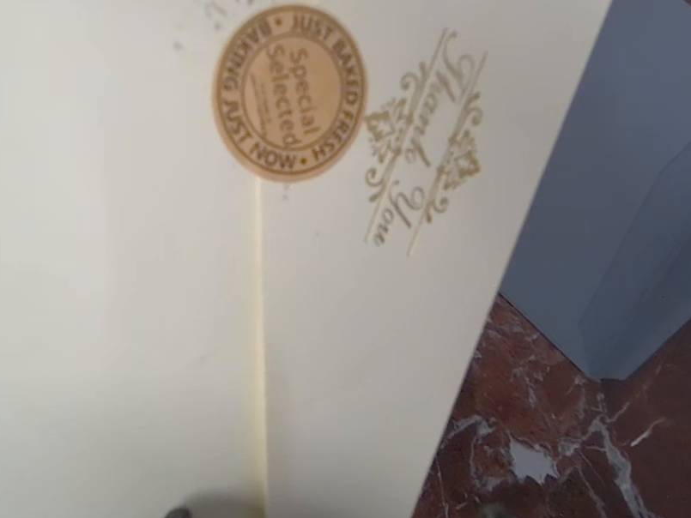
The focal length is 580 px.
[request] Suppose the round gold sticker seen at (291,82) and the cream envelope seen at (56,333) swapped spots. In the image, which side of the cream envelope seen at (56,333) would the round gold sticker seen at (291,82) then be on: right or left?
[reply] left
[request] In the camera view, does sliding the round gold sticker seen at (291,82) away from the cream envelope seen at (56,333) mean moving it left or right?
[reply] right
